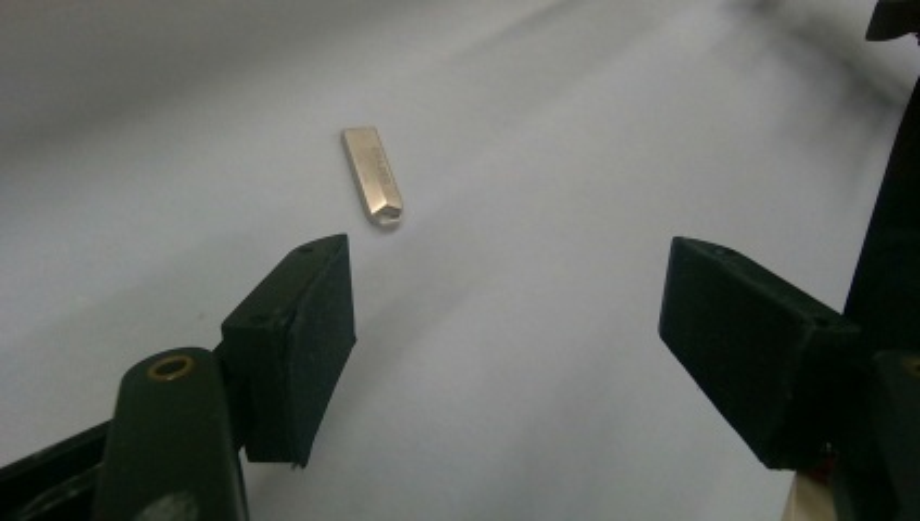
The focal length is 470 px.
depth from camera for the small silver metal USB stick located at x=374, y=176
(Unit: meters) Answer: about 0.164 meters
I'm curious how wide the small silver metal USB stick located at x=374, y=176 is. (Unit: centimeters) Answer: about 1.3 centimeters
